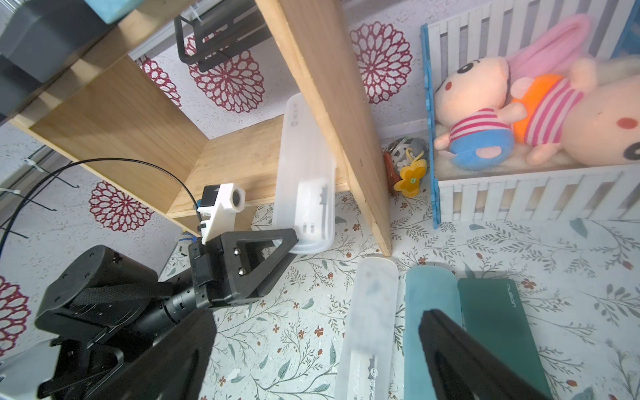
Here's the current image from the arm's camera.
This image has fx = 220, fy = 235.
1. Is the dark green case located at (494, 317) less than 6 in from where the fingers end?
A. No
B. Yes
A.
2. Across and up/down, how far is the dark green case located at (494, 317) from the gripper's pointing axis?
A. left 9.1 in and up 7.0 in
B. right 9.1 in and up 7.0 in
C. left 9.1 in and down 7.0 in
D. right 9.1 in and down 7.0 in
D.
